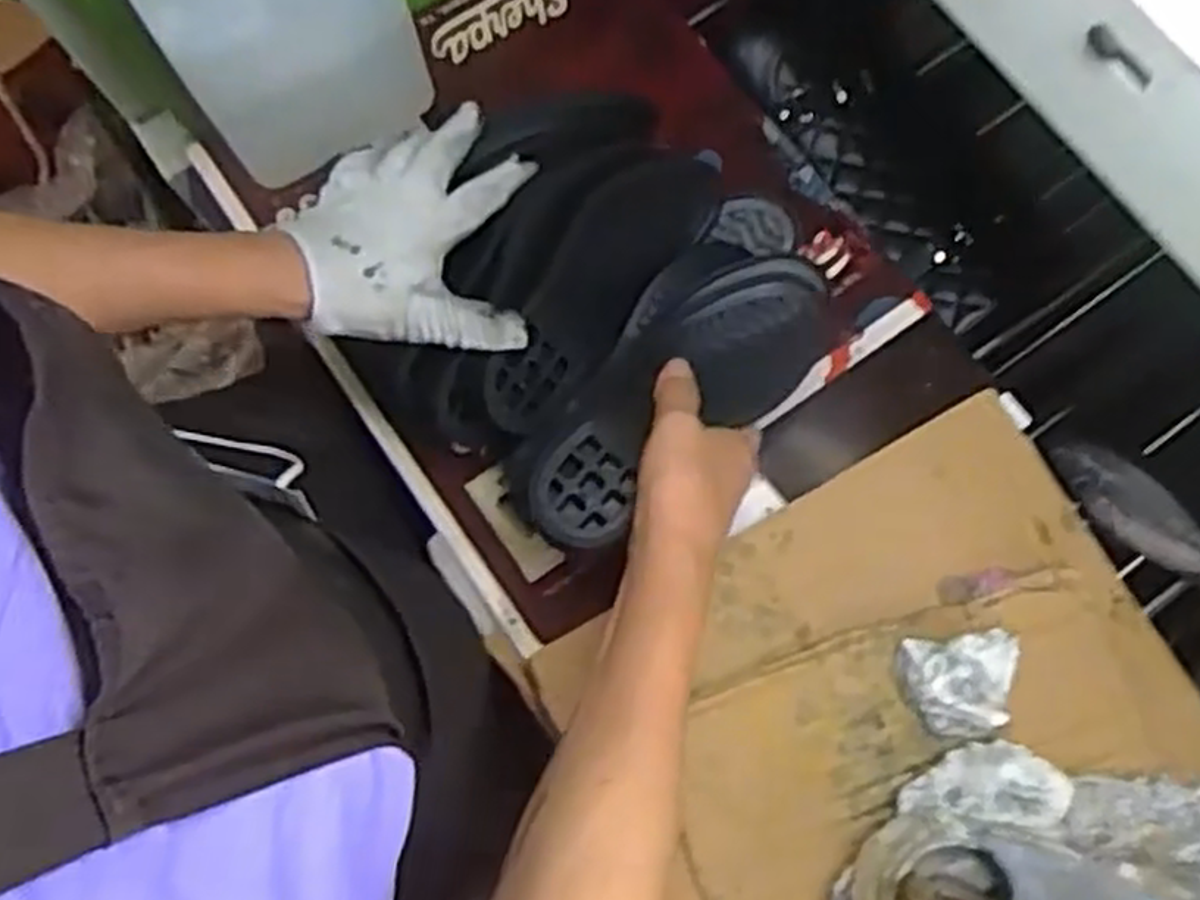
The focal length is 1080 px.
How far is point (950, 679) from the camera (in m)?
0.561
